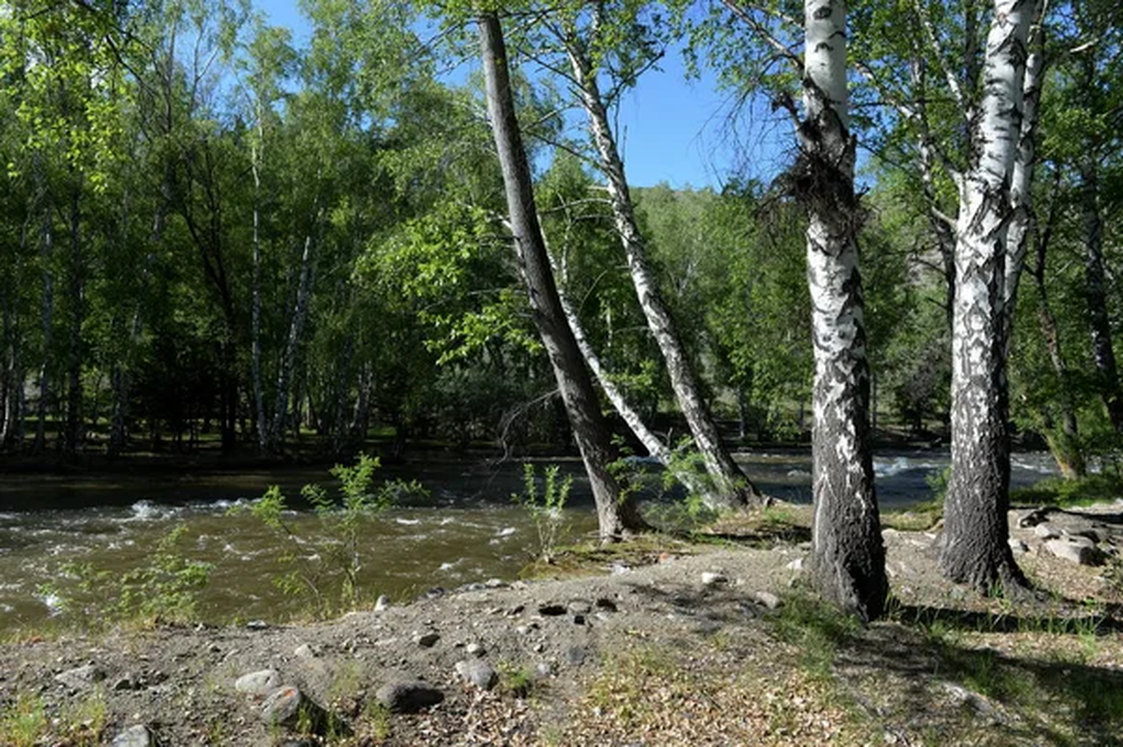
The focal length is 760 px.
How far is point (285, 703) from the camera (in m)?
3.711
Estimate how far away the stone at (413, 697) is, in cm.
403.9
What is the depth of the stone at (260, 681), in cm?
398.8
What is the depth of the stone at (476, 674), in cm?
437.1
